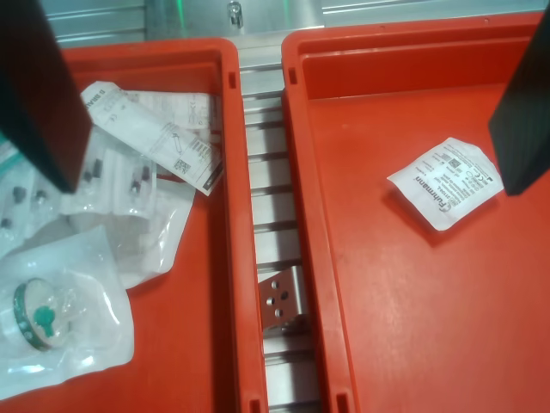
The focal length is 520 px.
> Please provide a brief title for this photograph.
Packaged Supplies in Two Red Trays
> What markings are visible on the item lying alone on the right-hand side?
It bears dark printed text, including the name "Fuhrmann".
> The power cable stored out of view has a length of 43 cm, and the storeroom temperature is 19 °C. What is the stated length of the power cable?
The stated length of the power cable is 43 cm.
> Work out how far point column 280, row 173 is from the camera's viewpoint. Answer in centimeters. Roughly is fine.
51 cm.
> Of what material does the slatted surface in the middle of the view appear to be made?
Metal
> Give me the range from the camera to the red box seen at column 405, row 301. Answer in centimeters. Roughly is fine.
45 cm.
> What's the depth of point column 341, row 100 in this frame, in centimeters? Roughly is fine.
56 cm.
